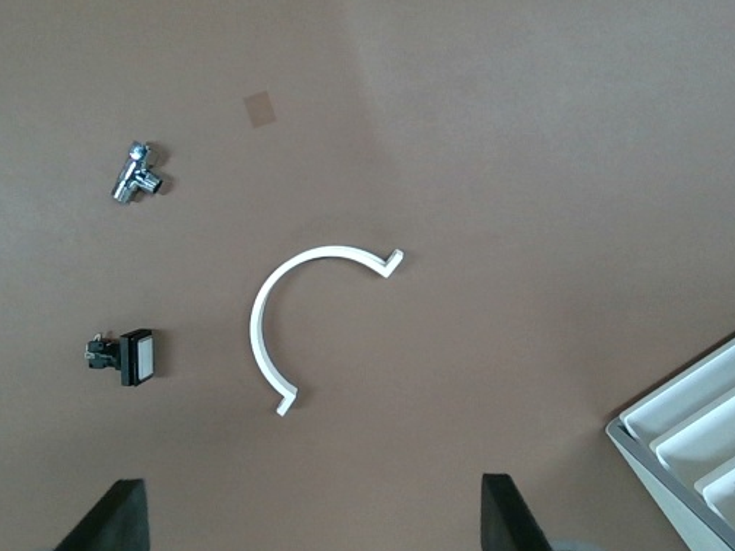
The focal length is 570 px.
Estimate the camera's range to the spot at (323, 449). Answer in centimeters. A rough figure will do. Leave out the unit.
58
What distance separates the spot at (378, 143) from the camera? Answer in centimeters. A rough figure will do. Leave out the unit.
54
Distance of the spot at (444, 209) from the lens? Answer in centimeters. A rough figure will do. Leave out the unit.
55
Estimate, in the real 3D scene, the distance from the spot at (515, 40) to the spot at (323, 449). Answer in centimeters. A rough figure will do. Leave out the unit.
44
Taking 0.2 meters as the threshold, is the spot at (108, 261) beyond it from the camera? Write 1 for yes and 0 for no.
1
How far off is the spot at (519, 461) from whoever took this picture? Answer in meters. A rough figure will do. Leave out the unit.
0.59
